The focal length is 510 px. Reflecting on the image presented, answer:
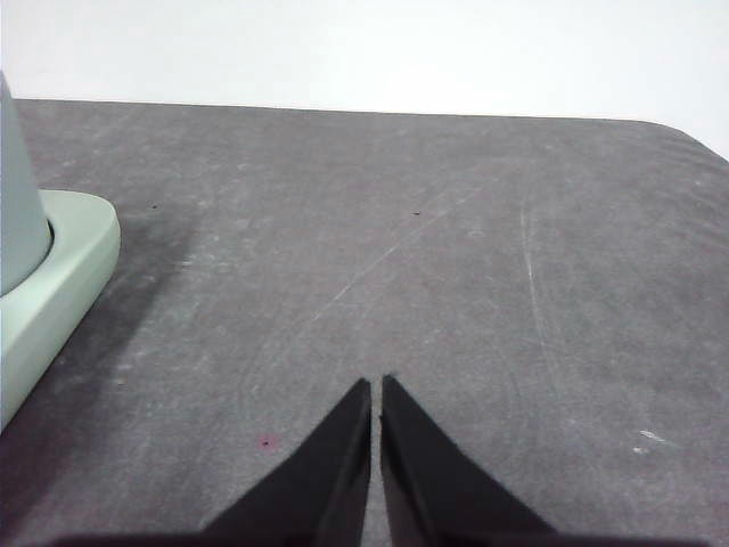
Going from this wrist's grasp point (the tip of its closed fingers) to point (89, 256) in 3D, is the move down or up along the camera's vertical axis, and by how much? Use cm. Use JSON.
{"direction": "up", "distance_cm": 3.8}

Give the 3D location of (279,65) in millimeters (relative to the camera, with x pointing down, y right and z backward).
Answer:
(-260, -118, -650)

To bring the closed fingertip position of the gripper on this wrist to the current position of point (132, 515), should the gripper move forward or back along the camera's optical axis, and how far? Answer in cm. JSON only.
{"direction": "forward", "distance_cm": 9.0}

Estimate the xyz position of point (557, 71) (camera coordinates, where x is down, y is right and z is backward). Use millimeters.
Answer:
(-256, 235, -659)

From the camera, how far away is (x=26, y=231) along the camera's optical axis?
0.256 m

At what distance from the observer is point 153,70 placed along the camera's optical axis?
2.128ft

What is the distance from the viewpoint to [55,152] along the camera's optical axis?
1.702 feet

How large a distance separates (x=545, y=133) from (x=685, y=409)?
1.475 ft

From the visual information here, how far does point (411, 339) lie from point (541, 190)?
26.4cm

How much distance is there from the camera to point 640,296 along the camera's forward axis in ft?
1.189

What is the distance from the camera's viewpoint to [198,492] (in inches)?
8.78

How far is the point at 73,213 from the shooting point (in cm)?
30.8

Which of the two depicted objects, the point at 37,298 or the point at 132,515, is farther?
the point at 37,298

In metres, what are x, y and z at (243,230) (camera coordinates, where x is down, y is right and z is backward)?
(-0.033, -0.104, -0.409)

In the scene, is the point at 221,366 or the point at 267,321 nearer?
the point at 221,366

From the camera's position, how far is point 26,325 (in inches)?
9.04

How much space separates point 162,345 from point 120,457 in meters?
0.075

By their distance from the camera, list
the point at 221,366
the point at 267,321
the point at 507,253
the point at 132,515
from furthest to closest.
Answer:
the point at 507,253 → the point at 267,321 → the point at 221,366 → the point at 132,515

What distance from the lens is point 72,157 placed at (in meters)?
0.510

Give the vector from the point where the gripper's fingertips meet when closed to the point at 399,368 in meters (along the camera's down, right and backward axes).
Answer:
(0.025, 0.014, -0.169)

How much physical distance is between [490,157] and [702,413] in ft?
1.178

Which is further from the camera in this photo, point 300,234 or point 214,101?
point 214,101

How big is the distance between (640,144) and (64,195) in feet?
2.024

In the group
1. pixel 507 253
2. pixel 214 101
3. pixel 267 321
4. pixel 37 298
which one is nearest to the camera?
pixel 37 298

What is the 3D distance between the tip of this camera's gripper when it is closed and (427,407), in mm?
154

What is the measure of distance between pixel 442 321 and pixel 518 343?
1.90 inches

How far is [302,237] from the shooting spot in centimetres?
40.5
